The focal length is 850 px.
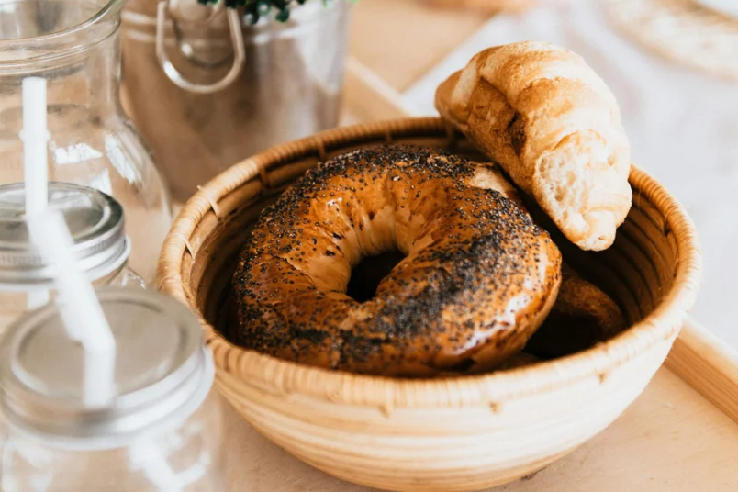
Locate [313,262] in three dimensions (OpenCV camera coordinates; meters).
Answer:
(-0.04, 0.01, 0.57)

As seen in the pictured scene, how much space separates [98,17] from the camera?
56cm

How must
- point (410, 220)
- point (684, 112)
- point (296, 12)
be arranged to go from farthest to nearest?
point (684, 112)
point (296, 12)
point (410, 220)

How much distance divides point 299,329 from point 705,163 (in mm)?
841

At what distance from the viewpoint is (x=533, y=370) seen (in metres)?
0.44

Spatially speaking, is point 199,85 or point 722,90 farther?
point 722,90

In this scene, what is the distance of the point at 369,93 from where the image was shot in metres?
1.04

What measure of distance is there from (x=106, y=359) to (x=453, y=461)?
201 mm

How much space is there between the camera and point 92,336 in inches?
14.3

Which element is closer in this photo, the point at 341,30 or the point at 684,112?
the point at 341,30

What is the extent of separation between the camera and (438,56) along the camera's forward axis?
4.53 feet

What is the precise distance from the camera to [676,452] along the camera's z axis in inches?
23.5

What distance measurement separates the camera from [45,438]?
351 mm

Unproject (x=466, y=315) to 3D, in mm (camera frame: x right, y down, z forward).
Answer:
(56, 39, 487)

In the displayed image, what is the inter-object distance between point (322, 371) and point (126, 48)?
494mm

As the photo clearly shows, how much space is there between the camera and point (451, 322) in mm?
484

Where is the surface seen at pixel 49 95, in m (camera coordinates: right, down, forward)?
(-0.23, -0.11, 0.60)

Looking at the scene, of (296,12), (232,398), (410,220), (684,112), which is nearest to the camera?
(232,398)

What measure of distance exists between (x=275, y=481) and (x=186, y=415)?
21 cm

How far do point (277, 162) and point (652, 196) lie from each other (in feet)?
0.91

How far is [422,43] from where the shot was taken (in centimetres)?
142

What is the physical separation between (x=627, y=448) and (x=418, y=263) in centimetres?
21

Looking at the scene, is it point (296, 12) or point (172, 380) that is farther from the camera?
point (296, 12)
